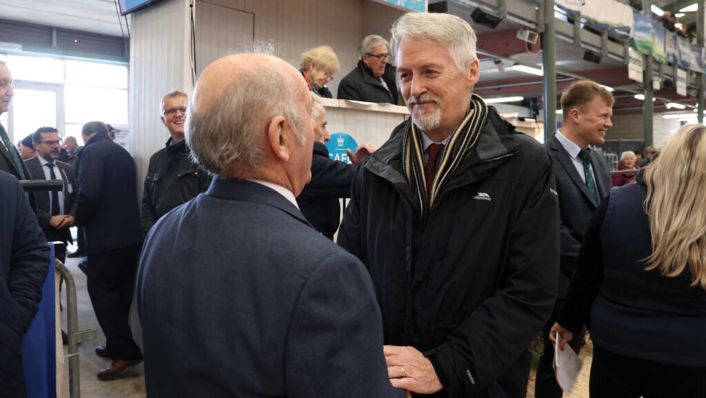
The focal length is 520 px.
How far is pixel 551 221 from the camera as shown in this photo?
1.50m

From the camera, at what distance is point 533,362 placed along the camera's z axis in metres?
4.39

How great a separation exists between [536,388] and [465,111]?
207cm

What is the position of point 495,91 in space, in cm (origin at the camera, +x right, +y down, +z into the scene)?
(484, -365, 1759)

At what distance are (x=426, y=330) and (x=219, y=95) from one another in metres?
0.95

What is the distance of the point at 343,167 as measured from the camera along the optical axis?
9.18 feet

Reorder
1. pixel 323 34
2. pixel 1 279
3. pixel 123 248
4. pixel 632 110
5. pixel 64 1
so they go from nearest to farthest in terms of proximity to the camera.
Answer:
pixel 1 279, pixel 123 248, pixel 323 34, pixel 64 1, pixel 632 110

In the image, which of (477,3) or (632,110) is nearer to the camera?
(477,3)

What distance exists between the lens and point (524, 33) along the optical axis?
25.4ft

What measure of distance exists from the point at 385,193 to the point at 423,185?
128 millimetres

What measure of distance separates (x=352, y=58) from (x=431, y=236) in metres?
4.90

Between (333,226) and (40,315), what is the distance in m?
1.51

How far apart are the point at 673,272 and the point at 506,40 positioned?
766 cm

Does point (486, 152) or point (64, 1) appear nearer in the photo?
point (486, 152)

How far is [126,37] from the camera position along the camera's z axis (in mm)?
11438

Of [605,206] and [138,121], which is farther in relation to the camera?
[138,121]

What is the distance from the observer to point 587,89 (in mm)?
3209

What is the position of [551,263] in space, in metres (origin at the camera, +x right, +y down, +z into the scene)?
(0.57, 0.19, 1.49)

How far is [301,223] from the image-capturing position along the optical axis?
95cm

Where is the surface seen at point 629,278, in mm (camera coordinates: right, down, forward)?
(1075, 309, 2016)

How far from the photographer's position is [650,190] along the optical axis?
1.98 m

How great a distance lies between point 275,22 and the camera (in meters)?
5.34

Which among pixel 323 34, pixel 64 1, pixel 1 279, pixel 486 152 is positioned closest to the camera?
pixel 486 152
